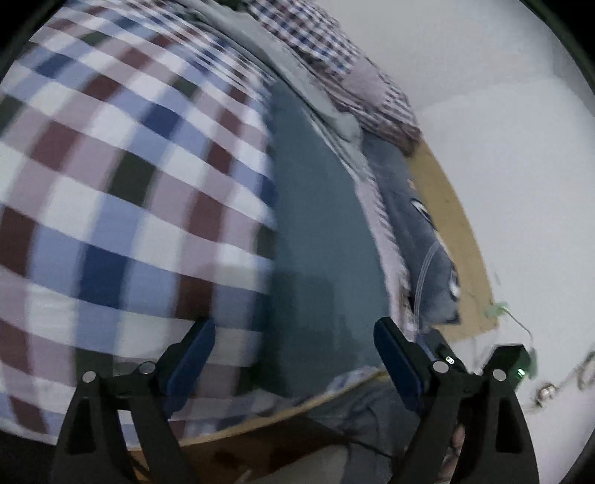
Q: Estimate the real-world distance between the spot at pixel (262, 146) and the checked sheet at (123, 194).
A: 0.130 m
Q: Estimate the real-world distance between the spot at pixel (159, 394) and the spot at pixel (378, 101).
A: 1.135 m
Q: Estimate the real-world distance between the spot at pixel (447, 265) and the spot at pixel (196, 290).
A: 0.832 m
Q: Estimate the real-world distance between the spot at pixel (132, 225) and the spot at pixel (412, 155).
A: 1.470 m
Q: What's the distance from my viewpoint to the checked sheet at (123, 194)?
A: 0.083 m
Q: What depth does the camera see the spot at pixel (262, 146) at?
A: 0.181 m
